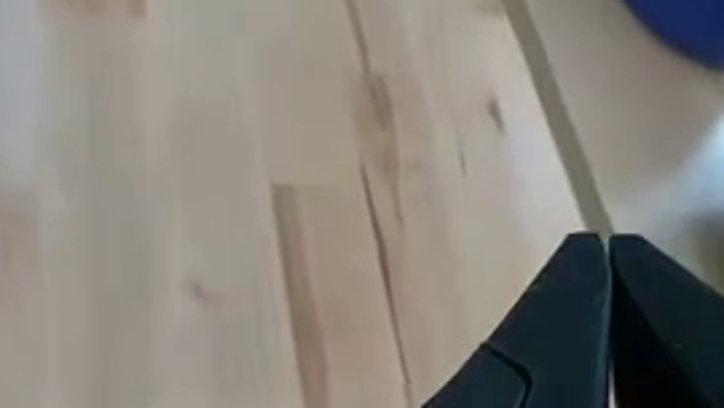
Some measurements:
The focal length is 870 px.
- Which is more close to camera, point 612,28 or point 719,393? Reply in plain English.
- Between point 612,28 and point 719,393, the one closer to the camera is point 719,393.
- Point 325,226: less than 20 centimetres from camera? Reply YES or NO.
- NO
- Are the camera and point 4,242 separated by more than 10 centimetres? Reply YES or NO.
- YES
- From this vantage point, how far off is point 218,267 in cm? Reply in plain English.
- From the lens, point 218,267 is about 36.2 centimetres away.
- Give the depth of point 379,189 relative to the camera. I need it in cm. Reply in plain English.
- The scene depth at point 379,189 is 40.7 centimetres.
